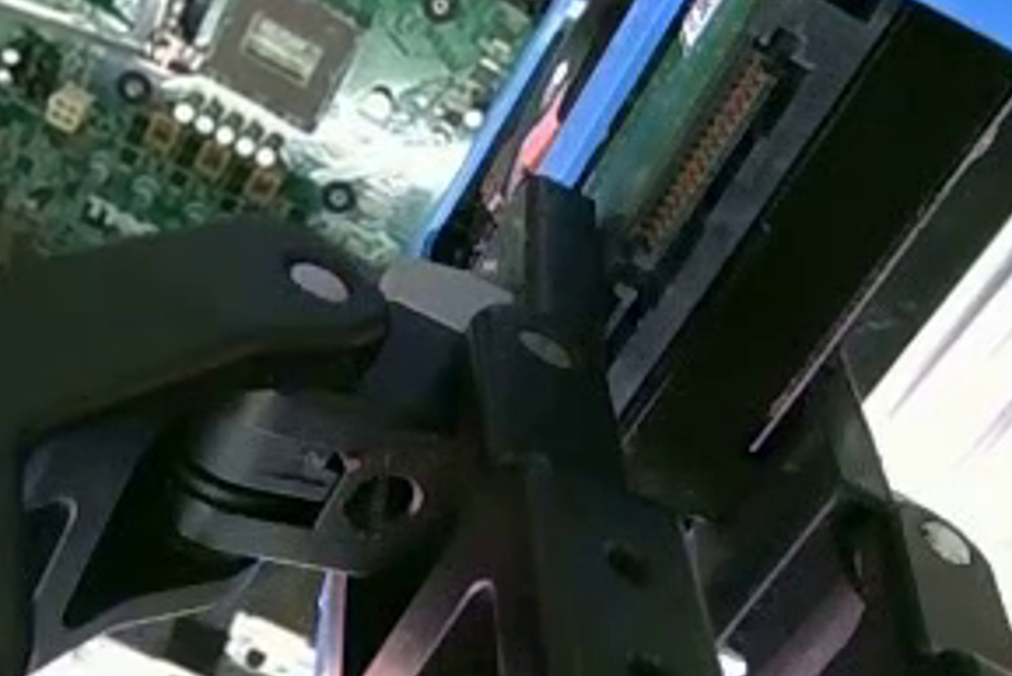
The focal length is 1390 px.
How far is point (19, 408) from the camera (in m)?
0.083
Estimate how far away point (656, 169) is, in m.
0.137
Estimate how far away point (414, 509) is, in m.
0.112
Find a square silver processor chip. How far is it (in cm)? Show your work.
Position in the image: (285, 47)
Edge pixels: (222, 20), (341, 79)
Span in the image = √((341 − 222)² + (79 − 20)²) = 133 px
Real span ≈ 4.1 cm
Distance from the camera = focal length × real span / span in the image = 1390 × 4.1 / 133 = 42.8 cm
